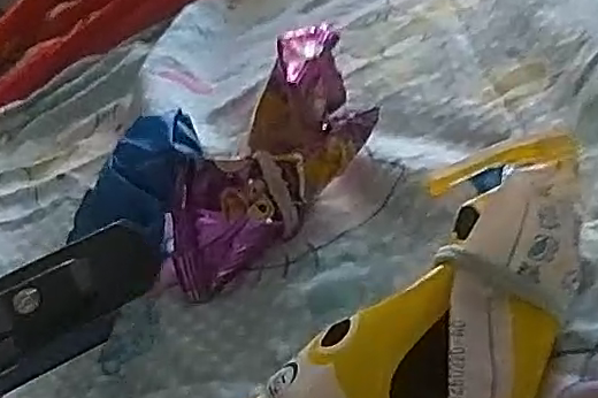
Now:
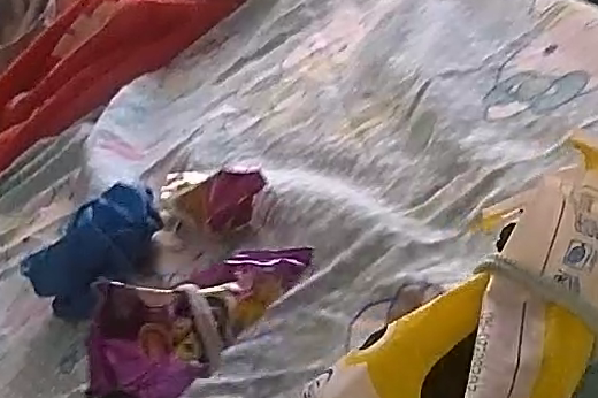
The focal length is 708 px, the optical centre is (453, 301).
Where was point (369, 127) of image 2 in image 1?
[521, 95]
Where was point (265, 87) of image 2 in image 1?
[368, 25]
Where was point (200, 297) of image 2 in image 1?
moved
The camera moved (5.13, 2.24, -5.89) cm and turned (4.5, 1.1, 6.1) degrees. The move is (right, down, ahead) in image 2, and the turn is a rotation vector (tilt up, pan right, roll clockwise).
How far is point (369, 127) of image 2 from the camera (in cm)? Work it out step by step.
In image 1: (521, 95)
Lens distortion: too large to triangulate
Depth ~ 31.6 cm
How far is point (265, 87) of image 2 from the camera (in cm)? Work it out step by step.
In image 1: (368, 25)
Lens distortion: too large to triangulate
Depth ~ 40.2 cm
